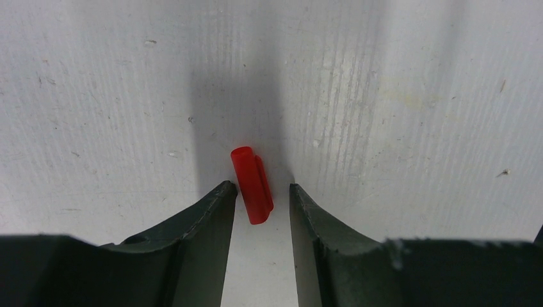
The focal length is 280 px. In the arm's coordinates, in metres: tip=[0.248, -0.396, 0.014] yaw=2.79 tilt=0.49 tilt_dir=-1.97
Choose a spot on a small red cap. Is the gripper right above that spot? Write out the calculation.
Small red cap: at (251, 179)
Where the gripper would land: (260, 188)
Offset right in the image ~ -0.004 m
Offset up in the image ~ 0.008 m
Image right, in the arm's axes = (cos(yaw), sin(yaw)) = (cos(2.79), sin(2.79)) = (-0.939, 0.344)
Image up, in the arm's axes = (-sin(yaw), cos(yaw)) = (-0.344, -0.939)
Move = offset right * image right + offset up * image up = -0.004 * (-0.939, 0.344) + 0.008 * (-0.344, -0.939) = (0.001, -0.009) m
Target = tip + move = (0.248, -0.396) + (0.001, -0.009) = (0.249, -0.405) m
Length of the move = sqrt(0.001**2 + (-0.009)**2) = 0.009 m
Lined up (within 0.02 m)? 0.009 < 0.02, so yes
